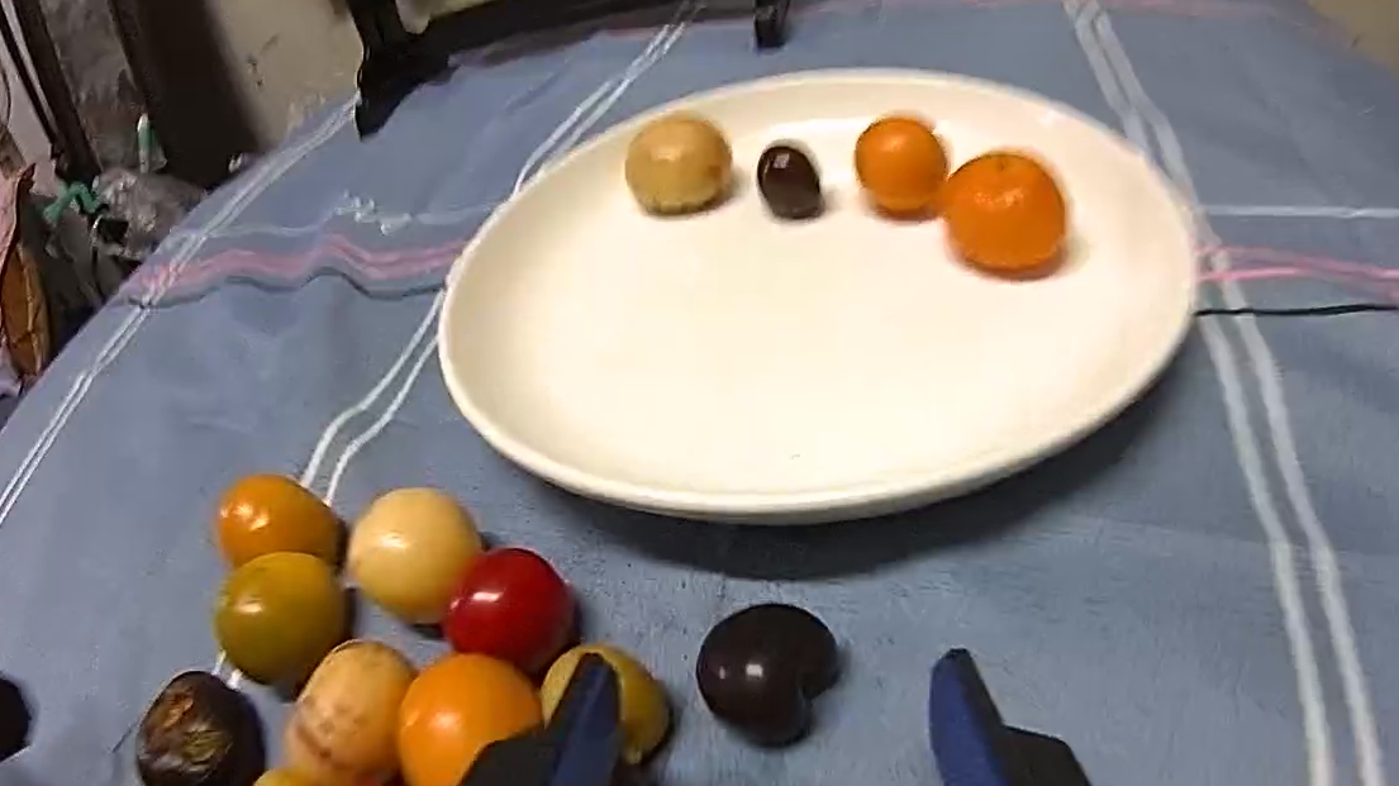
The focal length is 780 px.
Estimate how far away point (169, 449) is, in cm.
28.7
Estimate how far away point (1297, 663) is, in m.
0.15
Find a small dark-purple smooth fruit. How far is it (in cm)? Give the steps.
Pixel: (766, 670)
Opposite edges: (730, 727), (801, 609)
Apparent span = √((801 − 730)² + (727 − 609)²) = 138 px
Real span ≈ 3.0 cm
Depth = focal length × real span / apparent span = 780 × 3.0 / 138 = 17.0 cm
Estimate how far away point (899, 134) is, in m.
0.27
